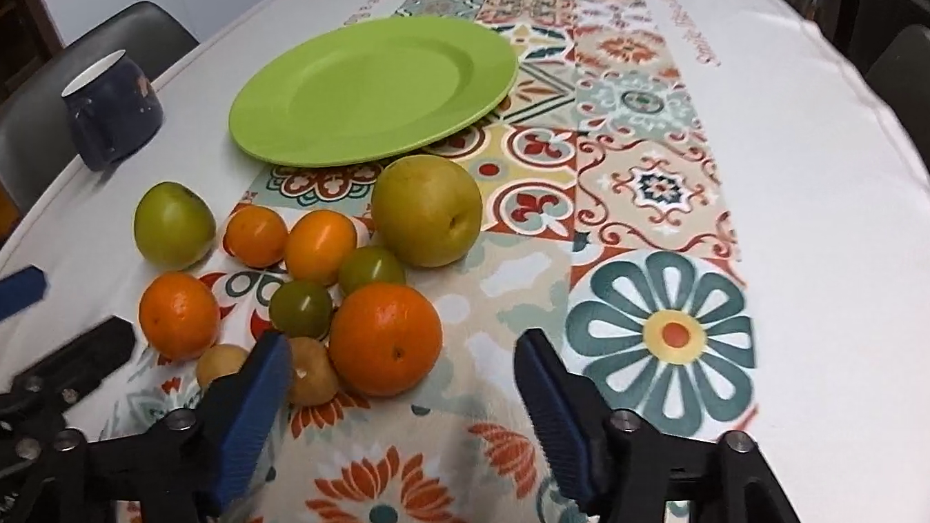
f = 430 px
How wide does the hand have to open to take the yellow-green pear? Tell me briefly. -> Somewhere near 1.8 in.
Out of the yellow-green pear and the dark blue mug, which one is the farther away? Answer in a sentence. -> I'd go with the dark blue mug.
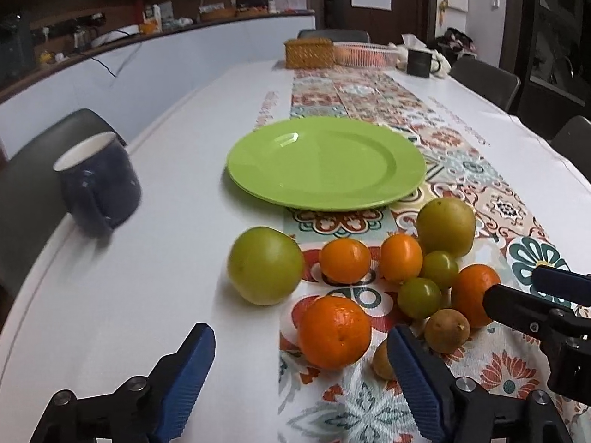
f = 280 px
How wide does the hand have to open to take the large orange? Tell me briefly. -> Somewhere near 1.6 in.
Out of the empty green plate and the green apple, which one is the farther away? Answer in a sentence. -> I'd go with the empty green plate.
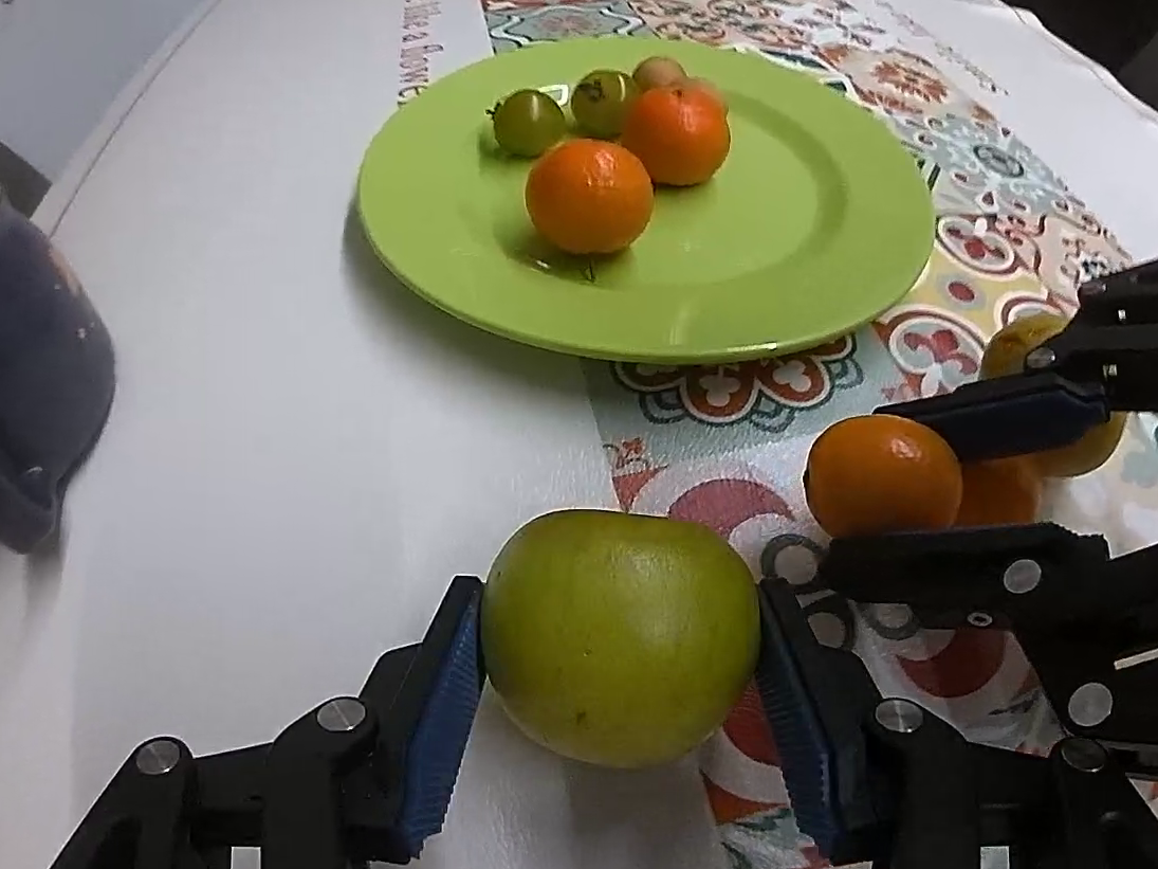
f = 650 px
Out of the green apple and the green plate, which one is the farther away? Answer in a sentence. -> I'd go with the green plate.
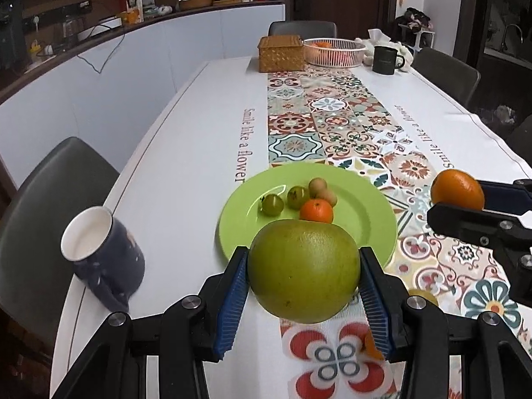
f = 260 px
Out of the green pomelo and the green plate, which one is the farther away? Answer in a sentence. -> I'd go with the green plate.
